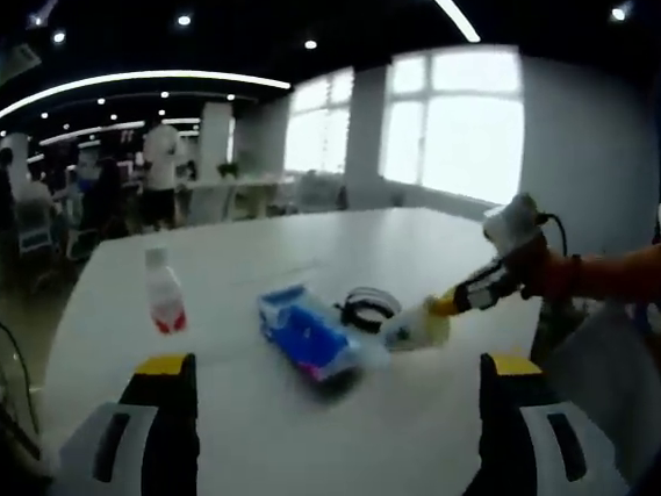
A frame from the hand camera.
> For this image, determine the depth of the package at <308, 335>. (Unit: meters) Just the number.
0.333
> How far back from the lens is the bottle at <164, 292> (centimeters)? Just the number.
25.0
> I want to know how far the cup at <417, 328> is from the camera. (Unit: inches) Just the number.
11.0
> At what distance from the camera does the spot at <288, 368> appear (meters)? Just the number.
0.312
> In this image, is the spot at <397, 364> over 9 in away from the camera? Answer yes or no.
Yes.
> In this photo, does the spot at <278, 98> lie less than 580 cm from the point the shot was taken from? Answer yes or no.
Yes.
